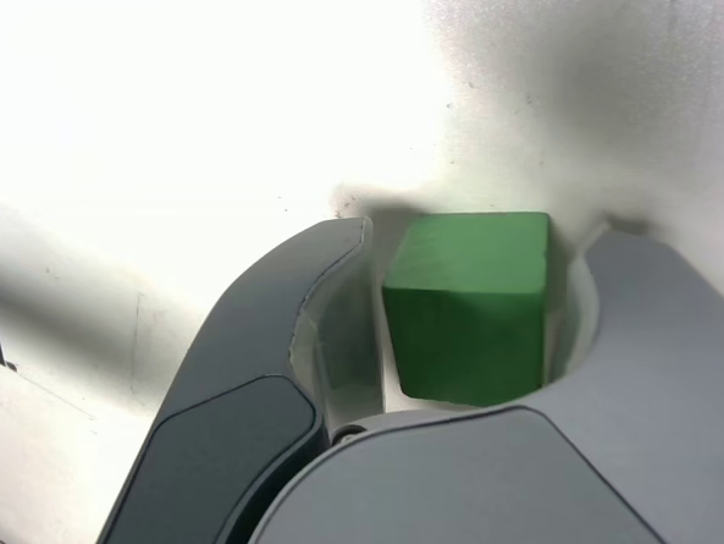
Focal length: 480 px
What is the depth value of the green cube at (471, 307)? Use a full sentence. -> The green cube at (471, 307) lies at roughly 11.4 centimetres from the camera.
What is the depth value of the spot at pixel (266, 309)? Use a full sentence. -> The spot at pixel (266, 309) lies at roughly 8.8 centimetres from the camera.
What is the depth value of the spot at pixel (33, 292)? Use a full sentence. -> The spot at pixel (33, 292) lies at roughly 25.2 centimetres from the camera.
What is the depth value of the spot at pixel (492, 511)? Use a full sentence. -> The spot at pixel (492, 511) lies at roughly 5.1 centimetres from the camera.
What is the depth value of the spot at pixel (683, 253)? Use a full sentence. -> The spot at pixel (683, 253) lies at roughly 13.0 centimetres from the camera.
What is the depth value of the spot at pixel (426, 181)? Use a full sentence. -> The spot at pixel (426, 181) lies at roughly 14.3 centimetres from the camera.
